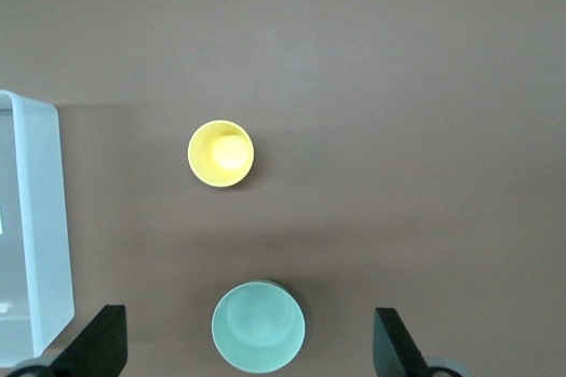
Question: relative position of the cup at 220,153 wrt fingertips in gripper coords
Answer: Left: 7 centimetres, up: 3 centimetres, forward: 40 centimetres.

